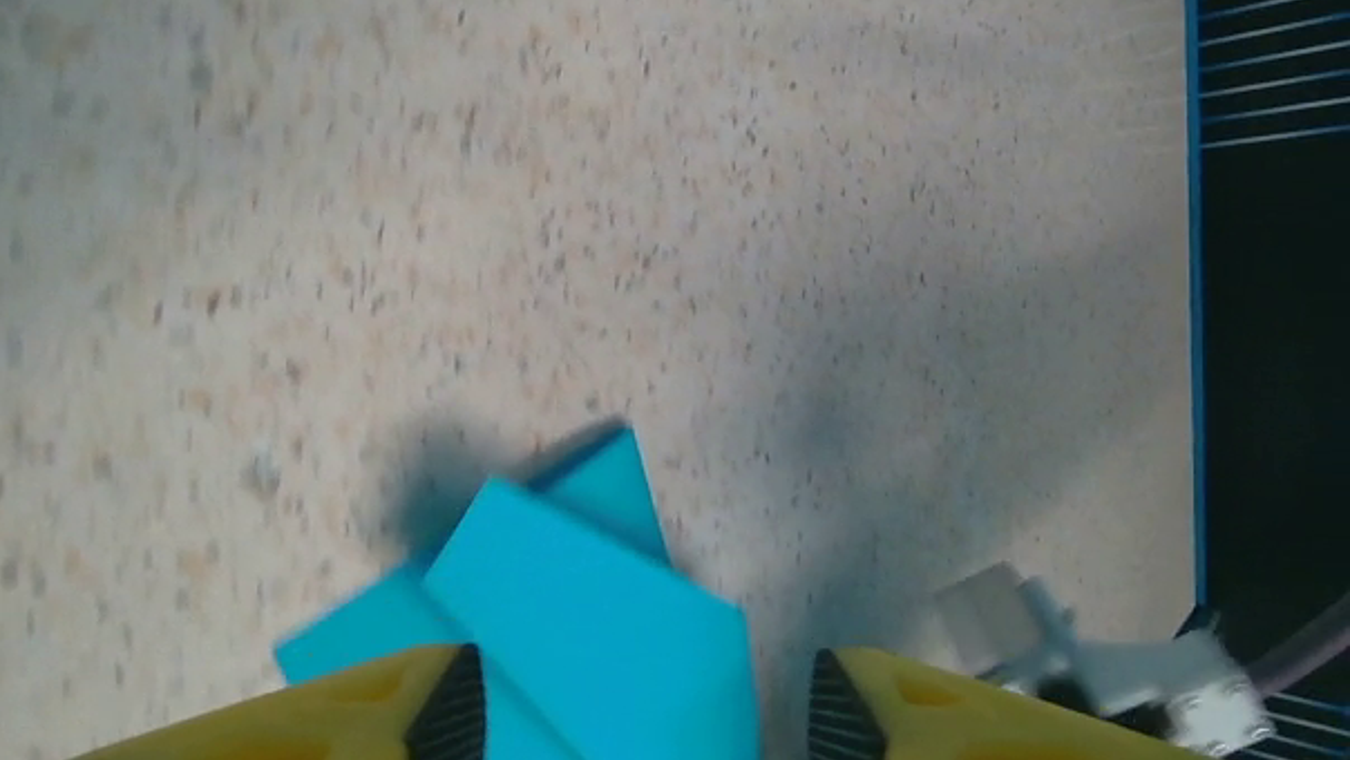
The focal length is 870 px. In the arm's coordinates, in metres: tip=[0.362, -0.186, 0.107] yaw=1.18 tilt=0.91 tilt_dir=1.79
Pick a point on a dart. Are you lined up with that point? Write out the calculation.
Dart: at (591, 660)
Where the gripper would land if it went straight down: (272, 552)
Offset right in the picture: about 0.070 m
Offset up in the picture: about -0.034 m
Picture right, in the arm's axes = (cos(yaw), sin(yaw)) = (cos(1.18), sin(1.18)) = (0.381, 0.925)
Picture up, in the arm's axes = (-sin(yaw), cos(yaw)) = (-0.925, 0.381)
Move = offset right * picture right + offset up * picture up = 0.070 * (0.381, 0.925) + (-0.034) * (-0.925, 0.381) = (0.058, 0.052) m
New position = tip + move = (0.362, -0.186) + (0.058, 0.052) = (0.420, -0.134) m
Length of the move = sqrt(0.058^2 + 0.052^2) = 0.078 m
Lined up (within 0.02 m)? 0.078 >= 0.02, so no
